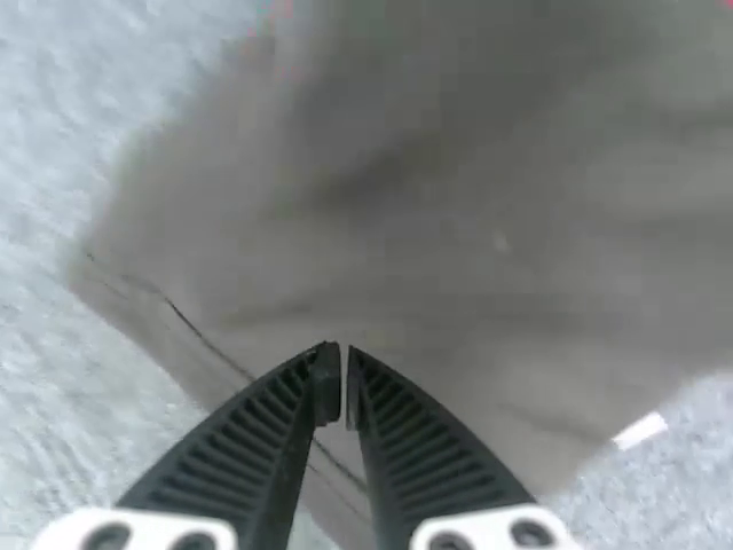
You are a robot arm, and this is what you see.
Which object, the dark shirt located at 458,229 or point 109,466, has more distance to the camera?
point 109,466
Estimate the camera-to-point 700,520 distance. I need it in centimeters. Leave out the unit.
24.7
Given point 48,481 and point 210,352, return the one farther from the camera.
point 48,481
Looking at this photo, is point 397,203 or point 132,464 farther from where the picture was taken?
point 132,464
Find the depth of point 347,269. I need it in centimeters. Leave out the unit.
19.4
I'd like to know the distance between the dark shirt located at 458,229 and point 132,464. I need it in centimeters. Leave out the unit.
17.7
